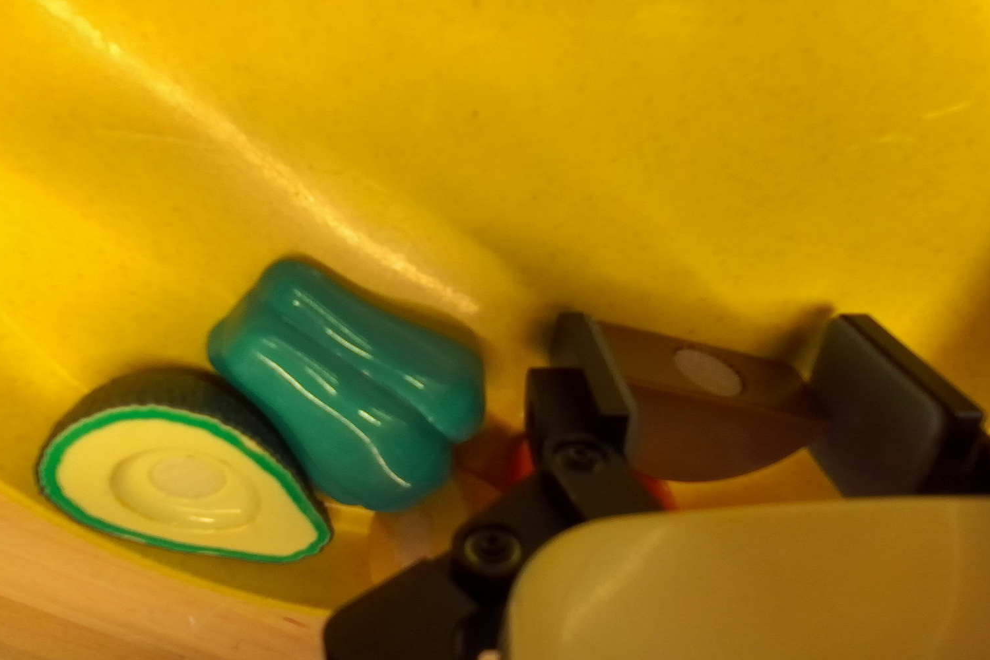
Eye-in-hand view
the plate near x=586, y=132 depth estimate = 13 centimetres.
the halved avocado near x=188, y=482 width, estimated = 5 centimetres.
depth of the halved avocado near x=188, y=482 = 15 centimetres.
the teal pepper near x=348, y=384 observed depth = 14 centimetres.
